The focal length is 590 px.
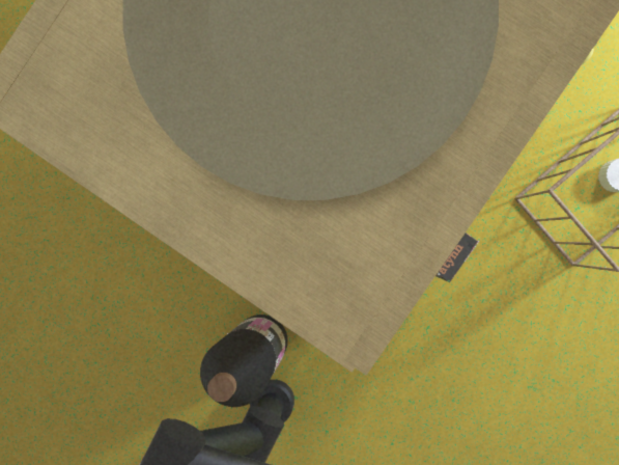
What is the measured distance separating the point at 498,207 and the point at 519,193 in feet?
0.133

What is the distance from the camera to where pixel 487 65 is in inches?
13.15

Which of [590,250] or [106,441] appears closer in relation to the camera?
[590,250]

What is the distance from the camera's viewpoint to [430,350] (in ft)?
3.160

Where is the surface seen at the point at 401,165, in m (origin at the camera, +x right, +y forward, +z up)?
(0.053, 0.338, 0.038)

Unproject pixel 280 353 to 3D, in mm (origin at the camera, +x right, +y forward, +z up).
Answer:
(-43, 874, -180)

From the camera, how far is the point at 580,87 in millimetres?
950

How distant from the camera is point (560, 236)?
950 millimetres

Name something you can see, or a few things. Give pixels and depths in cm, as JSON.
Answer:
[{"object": "plate", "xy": [310, 51], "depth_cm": 35.7}, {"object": "bottle", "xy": [244, 361], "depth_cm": 71.9}]

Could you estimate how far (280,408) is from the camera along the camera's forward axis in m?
0.908

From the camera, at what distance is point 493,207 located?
37.71 inches

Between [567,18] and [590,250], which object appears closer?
[567,18]

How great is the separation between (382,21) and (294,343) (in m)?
0.701

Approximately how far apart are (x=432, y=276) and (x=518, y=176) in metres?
0.669

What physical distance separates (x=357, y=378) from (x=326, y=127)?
69.1cm

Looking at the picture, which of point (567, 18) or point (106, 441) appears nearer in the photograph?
point (567, 18)

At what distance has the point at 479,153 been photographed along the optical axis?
353 mm

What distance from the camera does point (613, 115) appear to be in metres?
0.939
